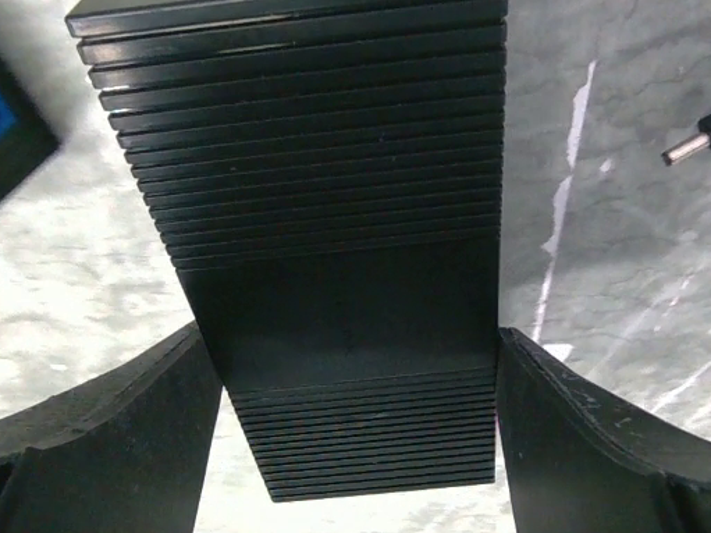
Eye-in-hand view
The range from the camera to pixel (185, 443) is 11 cm.
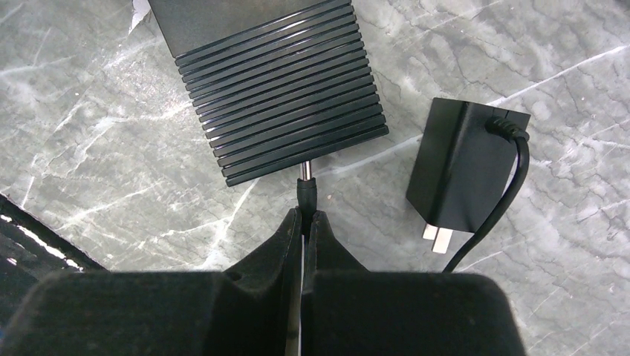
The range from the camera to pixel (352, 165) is 15 cm.
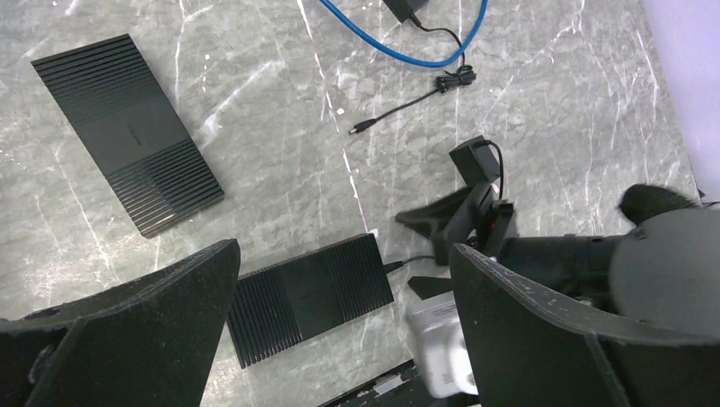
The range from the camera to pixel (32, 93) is 27 cm.
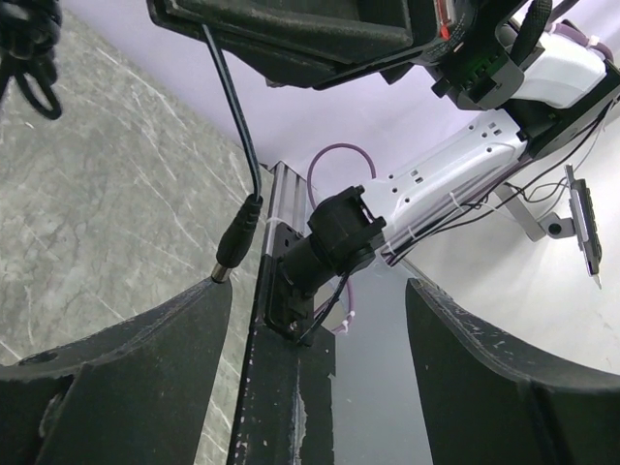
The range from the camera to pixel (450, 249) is 112 cm.
